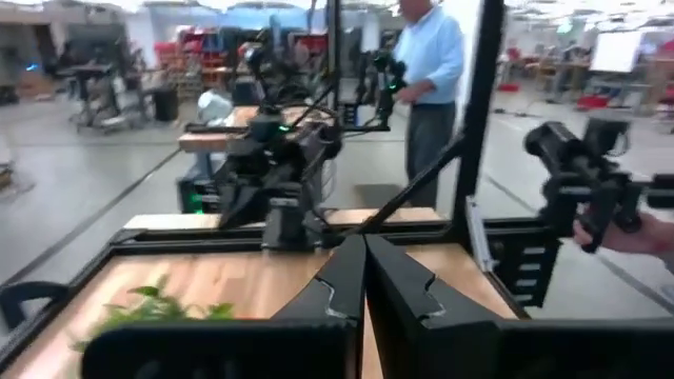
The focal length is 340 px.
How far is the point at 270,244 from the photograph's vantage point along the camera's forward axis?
694 millimetres

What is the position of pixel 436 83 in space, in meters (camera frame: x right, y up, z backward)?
(0.497, 0.556, -1.740)

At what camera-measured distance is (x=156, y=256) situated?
685 mm

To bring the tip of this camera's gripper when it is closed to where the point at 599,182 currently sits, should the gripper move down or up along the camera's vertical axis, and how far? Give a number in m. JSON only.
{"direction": "up", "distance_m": 0.035}

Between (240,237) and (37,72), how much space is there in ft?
19.208

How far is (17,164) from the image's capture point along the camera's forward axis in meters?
3.692

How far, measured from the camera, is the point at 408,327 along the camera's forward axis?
0.066 m

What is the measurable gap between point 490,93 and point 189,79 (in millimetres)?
5096

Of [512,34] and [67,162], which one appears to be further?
[512,34]

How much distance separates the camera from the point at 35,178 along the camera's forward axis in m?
3.361

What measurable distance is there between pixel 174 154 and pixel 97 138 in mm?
1551

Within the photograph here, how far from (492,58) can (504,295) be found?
0.410 meters

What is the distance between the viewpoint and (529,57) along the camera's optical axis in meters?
4.810

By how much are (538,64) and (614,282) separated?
3.834m

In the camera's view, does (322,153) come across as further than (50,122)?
No

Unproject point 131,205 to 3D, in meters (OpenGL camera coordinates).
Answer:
(-1.734, -0.112, -2.823)

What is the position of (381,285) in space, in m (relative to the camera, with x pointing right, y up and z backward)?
(0.010, -0.023, -0.083)

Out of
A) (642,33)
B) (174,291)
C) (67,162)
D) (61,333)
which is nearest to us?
(61,333)

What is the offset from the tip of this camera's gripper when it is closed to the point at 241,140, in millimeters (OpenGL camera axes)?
(-169, 104, -447)

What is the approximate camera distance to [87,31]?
14.994 ft

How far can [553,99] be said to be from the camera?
15.921 feet

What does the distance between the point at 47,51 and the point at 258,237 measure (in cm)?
579.2

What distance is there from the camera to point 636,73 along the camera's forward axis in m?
4.343

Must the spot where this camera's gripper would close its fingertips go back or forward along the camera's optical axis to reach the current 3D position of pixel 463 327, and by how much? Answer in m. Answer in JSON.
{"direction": "back", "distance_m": 0.064}

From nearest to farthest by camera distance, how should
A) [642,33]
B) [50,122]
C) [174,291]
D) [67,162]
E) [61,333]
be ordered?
[61,333]
[174,291]
[67,162]
[642,33]
[50,122]

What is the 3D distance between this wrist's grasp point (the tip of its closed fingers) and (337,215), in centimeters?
70.6

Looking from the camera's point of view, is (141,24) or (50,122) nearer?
(141,24)
